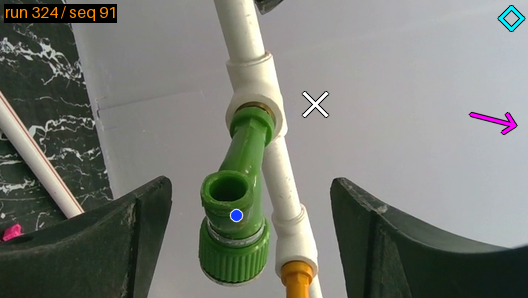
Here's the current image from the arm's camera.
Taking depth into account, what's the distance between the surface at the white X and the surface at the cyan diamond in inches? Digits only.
16.2
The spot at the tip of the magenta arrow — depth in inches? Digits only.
24.7
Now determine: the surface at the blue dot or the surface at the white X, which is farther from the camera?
surface at the white X
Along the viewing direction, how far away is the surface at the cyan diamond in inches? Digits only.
23.9
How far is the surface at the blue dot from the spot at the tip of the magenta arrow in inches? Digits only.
28.4
